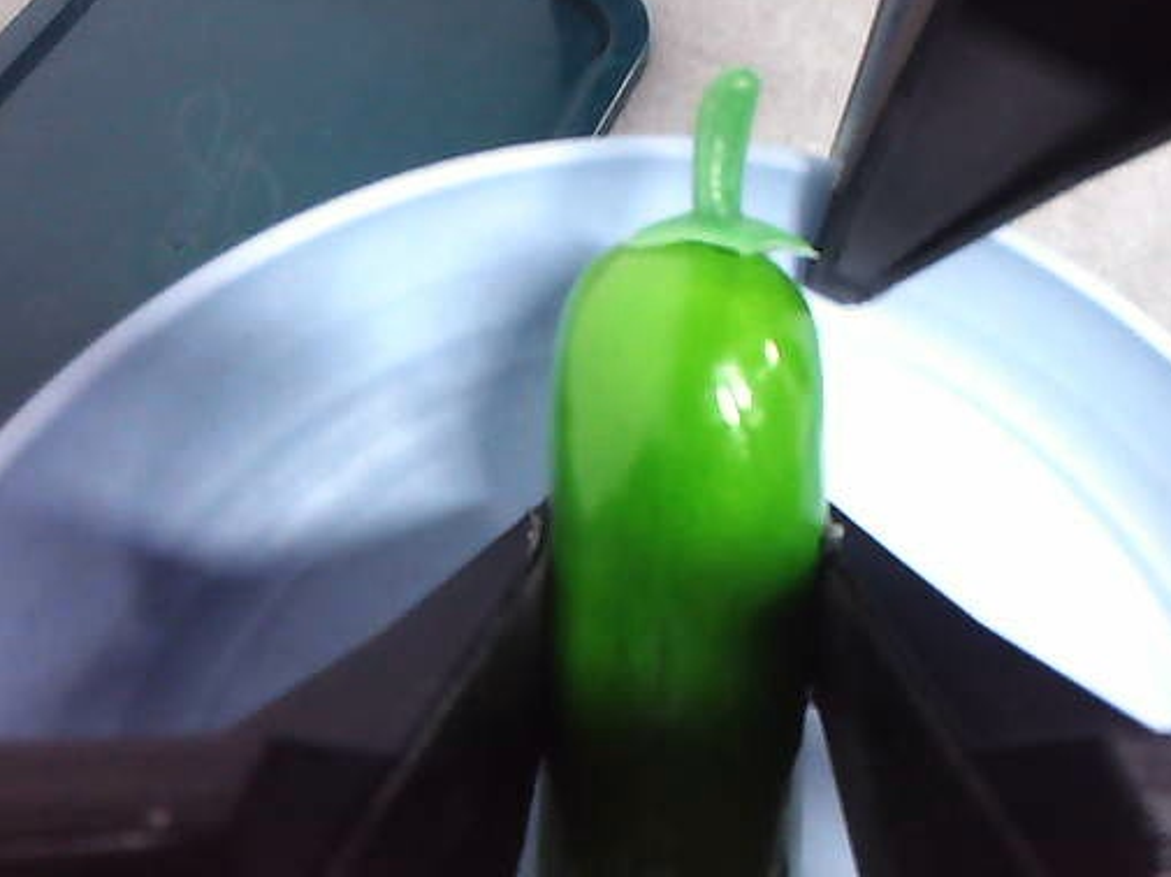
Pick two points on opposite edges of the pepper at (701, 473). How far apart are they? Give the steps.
Actual span ≈ 2.8 cm
Edges: (555, 470), (819, 477)
Apparent span = sqrt((819 - 555)^2 + (477 - 470)^2) = 264 px
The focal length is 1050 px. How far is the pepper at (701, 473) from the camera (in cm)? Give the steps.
Distance = focal length * actual span / apparent span = 1050 * 2.8 / 264 = 11.1 cm
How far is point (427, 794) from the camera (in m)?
0.082
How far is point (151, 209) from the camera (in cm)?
28.5
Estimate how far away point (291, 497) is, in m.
0.177
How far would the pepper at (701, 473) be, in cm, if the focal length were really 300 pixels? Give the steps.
Distance = focal length * actual span / apparent span = 300 * 2.8 / 264 = 3.2 cm
